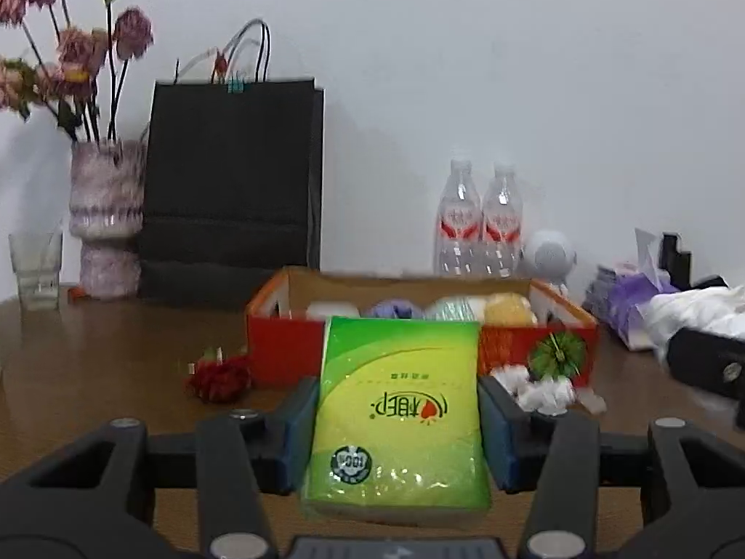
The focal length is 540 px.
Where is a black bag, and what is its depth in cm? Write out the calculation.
Position in the image: (235, 163)
Endpoints: (227, 307), (232, 91)
Size in the image = sqrt((232 - 227)^2 + (307 - 91)^2) = 216 px
Real size: about 30.4 cm
Distance from the camera = focal length * real size / size in the image = 540 * 30.4 / 216 = 76.0 cm
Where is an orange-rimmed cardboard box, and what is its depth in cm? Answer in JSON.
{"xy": [283, 340], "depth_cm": 47.0}
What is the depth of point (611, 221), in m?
0.846
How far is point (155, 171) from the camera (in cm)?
72.1
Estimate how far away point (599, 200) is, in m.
0.841
